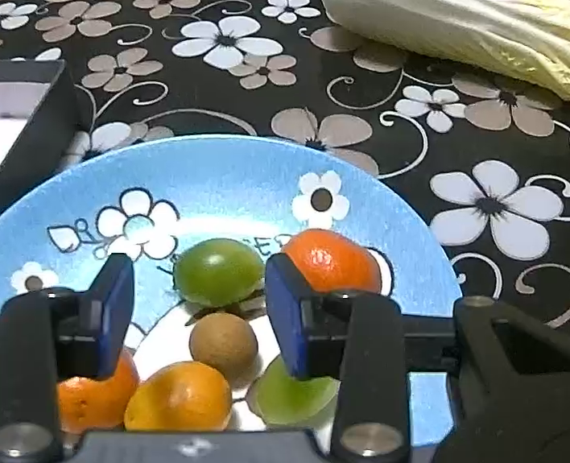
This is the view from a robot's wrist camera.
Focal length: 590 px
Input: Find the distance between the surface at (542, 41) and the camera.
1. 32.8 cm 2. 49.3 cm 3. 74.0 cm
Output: 1.
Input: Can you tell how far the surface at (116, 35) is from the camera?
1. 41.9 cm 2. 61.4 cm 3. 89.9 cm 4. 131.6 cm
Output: 1.
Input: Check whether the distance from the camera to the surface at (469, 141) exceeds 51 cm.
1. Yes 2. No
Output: 2.
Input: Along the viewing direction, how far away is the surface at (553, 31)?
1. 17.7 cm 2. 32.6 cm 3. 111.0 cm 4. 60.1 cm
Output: 2.
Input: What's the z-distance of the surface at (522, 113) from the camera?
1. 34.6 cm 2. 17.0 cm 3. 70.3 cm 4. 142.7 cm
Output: 1.
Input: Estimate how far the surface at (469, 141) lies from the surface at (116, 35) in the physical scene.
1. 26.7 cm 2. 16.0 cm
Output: 1.
